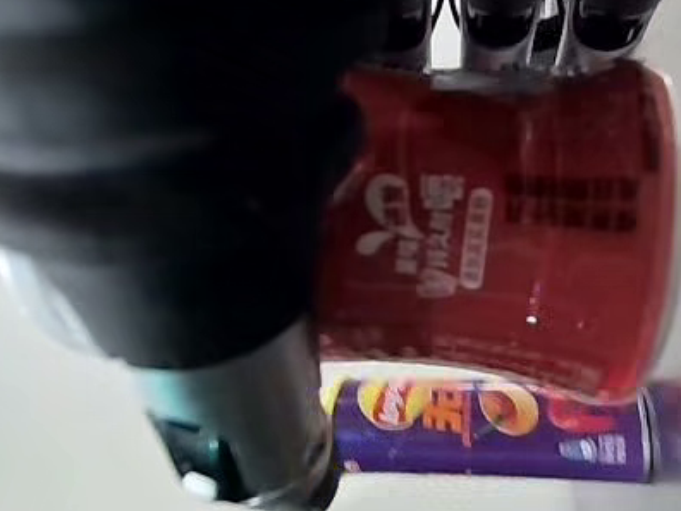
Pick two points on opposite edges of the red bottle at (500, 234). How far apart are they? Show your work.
Physical size ≈ 5.1 cm
Edges: (488, 368), (515, 82)
Apparent size = √((515 - 488)² + (368 - 82)²) = 287 px
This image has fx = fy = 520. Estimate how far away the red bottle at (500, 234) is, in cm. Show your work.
Depth = focal length × physical size / apparent size = 520 × 5.1 / 287 = 9.2 cm
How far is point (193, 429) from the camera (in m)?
0.077
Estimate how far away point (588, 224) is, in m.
0.086
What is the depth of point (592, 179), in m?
0.086
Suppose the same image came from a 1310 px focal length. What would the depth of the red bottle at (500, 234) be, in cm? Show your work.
Depth = focal length × physical size / apparent size = 1310 × 5.1 / 287 = 23.3 cm
